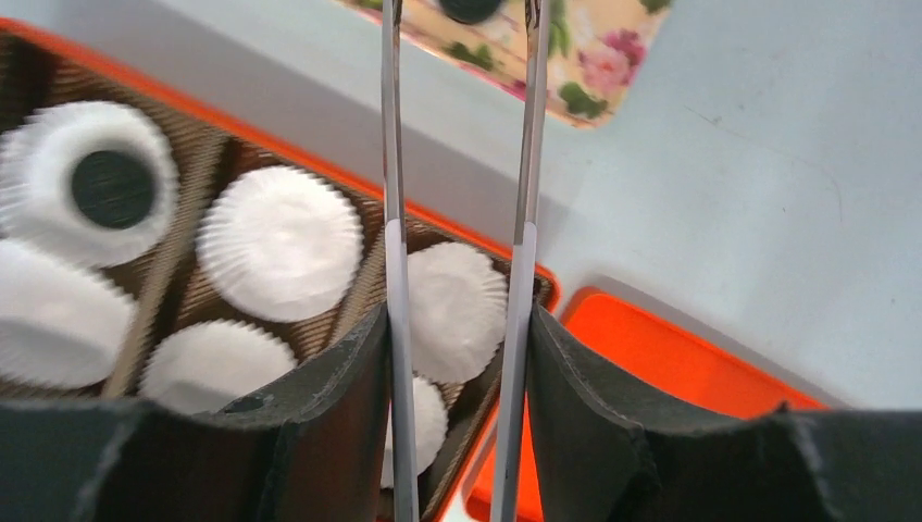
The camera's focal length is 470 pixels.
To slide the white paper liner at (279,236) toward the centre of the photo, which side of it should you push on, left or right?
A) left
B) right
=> A)
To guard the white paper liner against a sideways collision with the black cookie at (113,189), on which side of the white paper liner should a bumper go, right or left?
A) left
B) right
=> A)
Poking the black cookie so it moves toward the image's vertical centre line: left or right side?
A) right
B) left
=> B)
